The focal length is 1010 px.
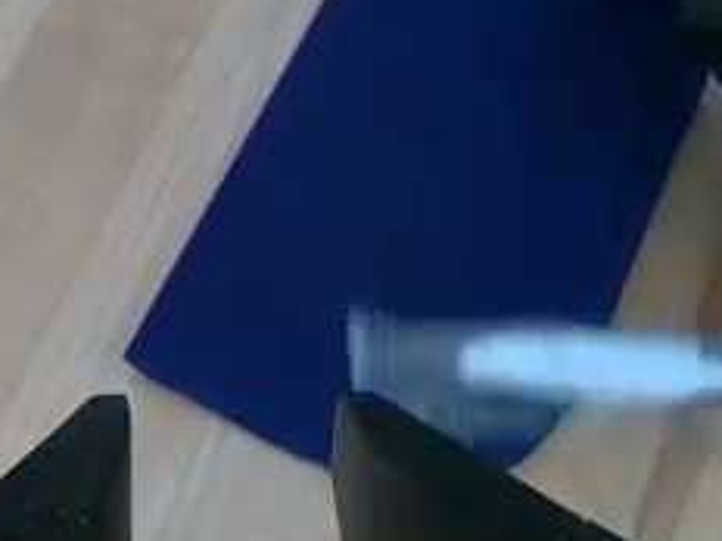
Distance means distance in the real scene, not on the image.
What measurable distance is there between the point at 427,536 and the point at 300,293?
0.164 meters

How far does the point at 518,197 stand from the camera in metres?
0.258

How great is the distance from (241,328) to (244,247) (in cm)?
2.1

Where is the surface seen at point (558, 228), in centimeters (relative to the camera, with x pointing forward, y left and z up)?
(25.5, -4.5, 1.0)

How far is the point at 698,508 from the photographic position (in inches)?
9.16

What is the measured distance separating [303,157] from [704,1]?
9.4 centimetres

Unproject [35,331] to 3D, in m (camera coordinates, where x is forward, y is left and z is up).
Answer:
(0.238, 0.080, -0.015)

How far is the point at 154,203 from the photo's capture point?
25.4 centimetres

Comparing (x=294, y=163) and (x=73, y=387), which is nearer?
(x=73, y=387)

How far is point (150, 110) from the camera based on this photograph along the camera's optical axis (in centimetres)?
26.5

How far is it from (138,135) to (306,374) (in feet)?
0.260

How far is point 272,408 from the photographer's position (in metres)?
0.233

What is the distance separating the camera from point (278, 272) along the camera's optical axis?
0.808 feet

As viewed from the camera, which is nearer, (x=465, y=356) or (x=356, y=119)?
(x=465, y=356)

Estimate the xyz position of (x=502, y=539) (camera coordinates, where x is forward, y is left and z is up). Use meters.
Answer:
(0.076, -0.009, -0.019)

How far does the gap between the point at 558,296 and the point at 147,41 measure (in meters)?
0.126

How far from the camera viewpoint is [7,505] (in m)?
0.074

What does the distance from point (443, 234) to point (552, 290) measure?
0.091 ft

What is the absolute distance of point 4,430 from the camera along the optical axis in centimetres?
22.8

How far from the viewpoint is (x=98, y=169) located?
25.7cm
